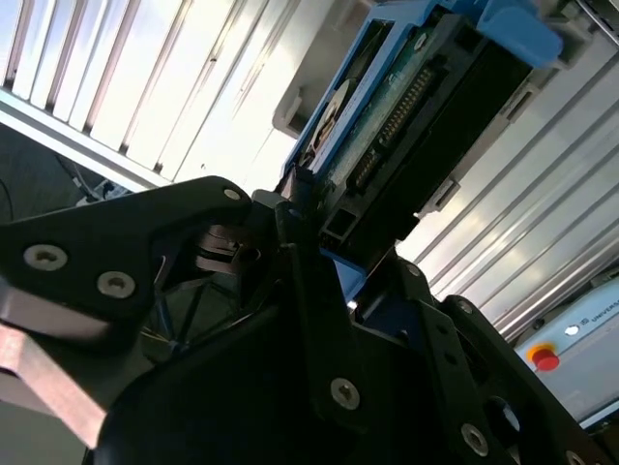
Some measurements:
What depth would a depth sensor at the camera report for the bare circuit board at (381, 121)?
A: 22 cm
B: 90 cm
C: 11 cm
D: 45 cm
C: 11 cm
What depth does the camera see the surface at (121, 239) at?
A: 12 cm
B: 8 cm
B: 8 cm
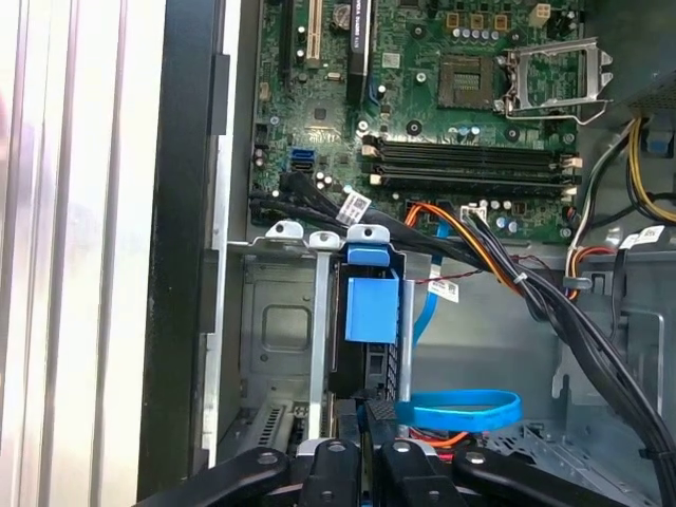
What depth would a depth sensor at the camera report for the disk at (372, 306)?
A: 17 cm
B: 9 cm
A: 17 cm
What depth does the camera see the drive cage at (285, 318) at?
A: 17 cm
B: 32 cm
B: 32 cm
